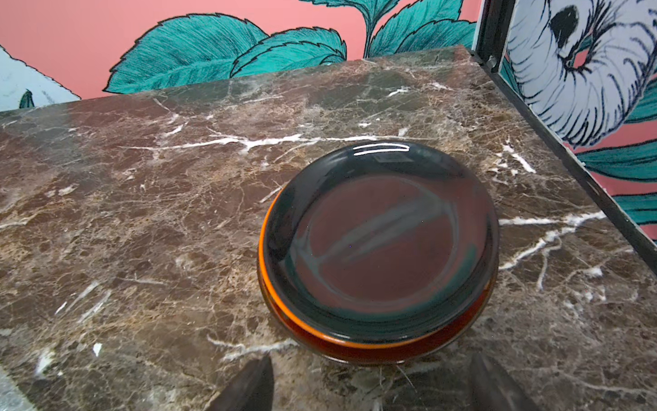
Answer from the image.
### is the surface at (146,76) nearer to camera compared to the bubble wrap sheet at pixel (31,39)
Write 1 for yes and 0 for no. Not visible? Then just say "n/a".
n/a

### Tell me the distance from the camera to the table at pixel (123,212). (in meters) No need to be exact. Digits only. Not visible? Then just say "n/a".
0.29

